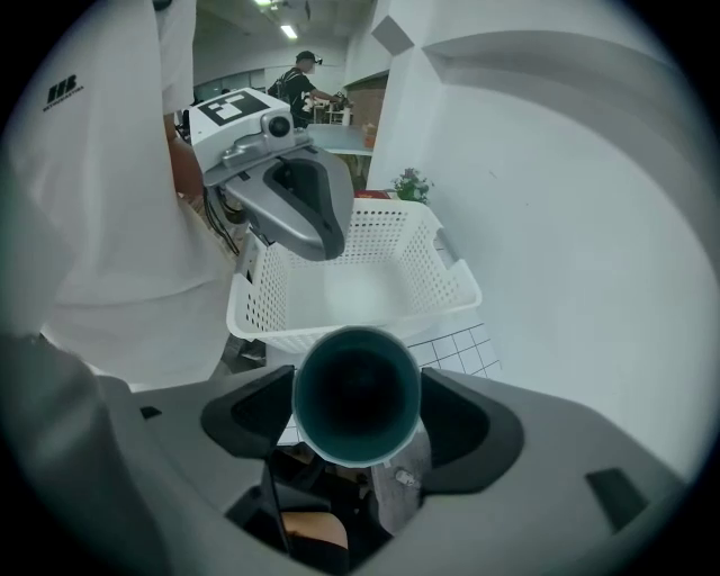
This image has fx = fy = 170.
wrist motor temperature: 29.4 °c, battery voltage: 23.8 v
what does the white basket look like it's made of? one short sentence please it looks like it's made of plastic.
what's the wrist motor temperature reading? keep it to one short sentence the wrist motor temperature is 29.4 °c.
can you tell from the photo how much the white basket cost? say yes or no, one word no
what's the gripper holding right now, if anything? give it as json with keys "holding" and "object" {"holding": true, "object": "teal round cup-like object"}
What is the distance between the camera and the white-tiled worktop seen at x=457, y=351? 0.427 metres
